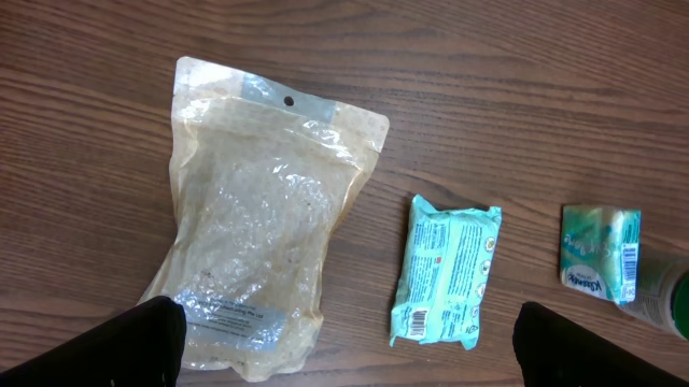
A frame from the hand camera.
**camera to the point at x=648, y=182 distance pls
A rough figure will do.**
0.33 m

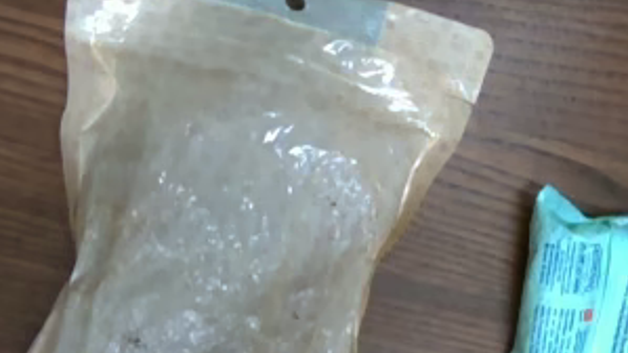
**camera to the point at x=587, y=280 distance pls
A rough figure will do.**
0.26 m

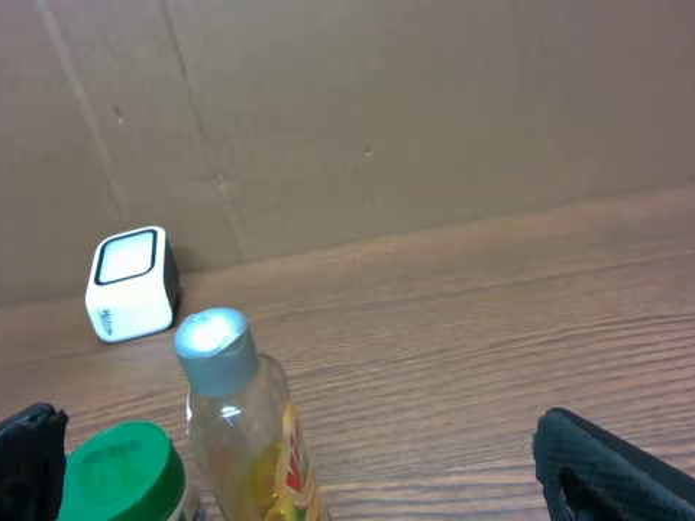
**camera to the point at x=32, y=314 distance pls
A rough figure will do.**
0.63 m

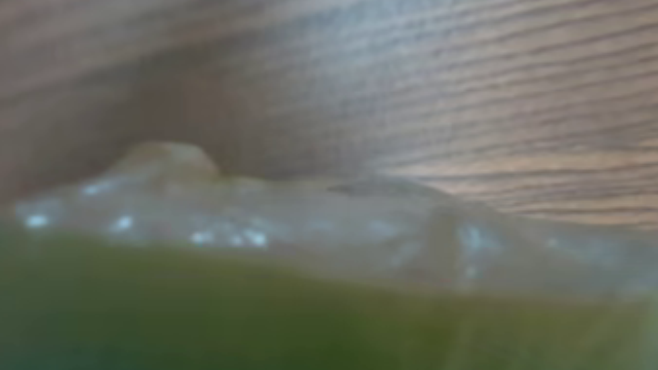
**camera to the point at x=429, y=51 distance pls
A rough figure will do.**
0.31 m

